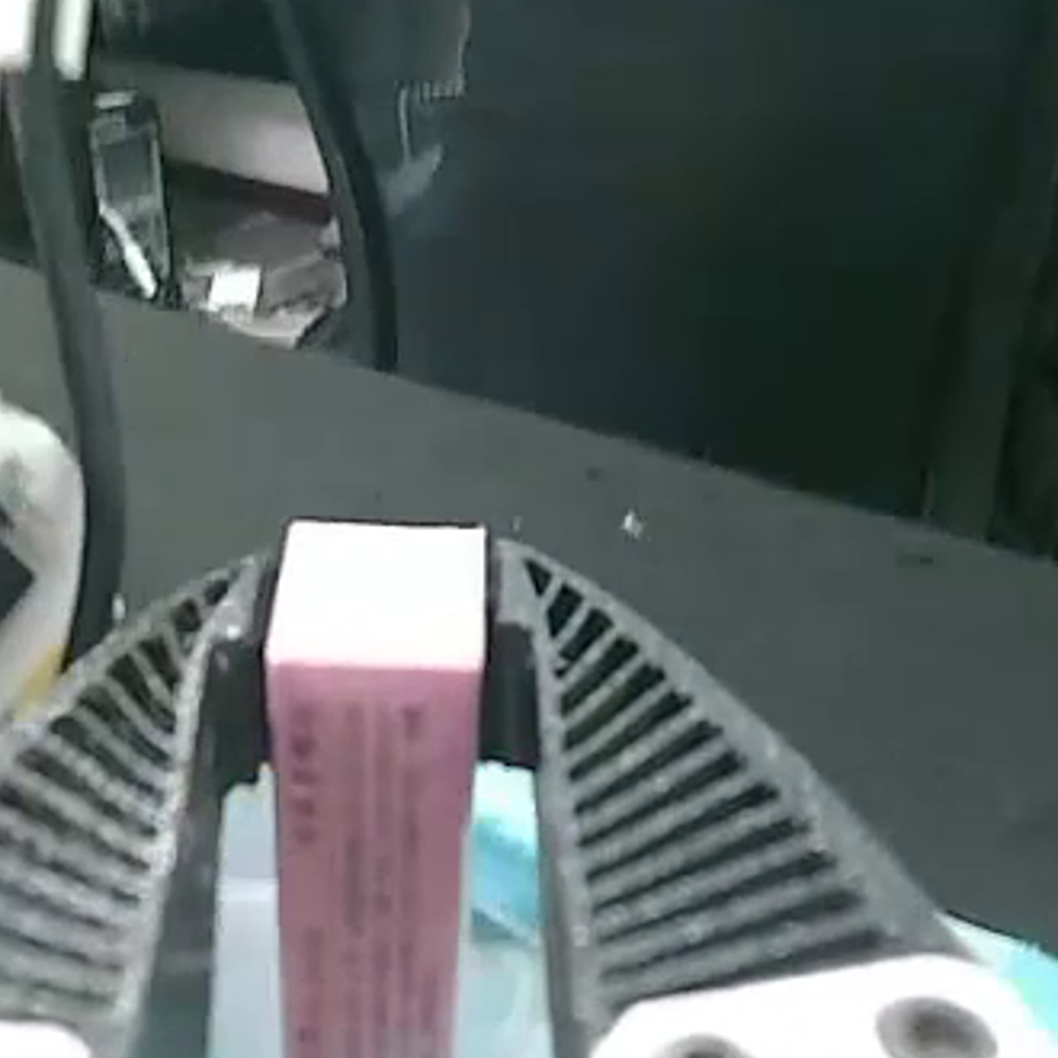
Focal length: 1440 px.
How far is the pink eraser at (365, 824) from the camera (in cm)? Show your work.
Real span ≈ 1.6 cm
Endpoints: (276, 820), (465, 829)
Span in pixels = √((465 - 276)² + (829 - 820)²) = 189 px
Distance = focal length · real span / span in pixels = 1440 · 1.6 / 189 = 12.2 cm
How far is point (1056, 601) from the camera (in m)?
0.419
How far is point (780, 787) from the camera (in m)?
0.094
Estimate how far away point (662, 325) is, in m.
0.784
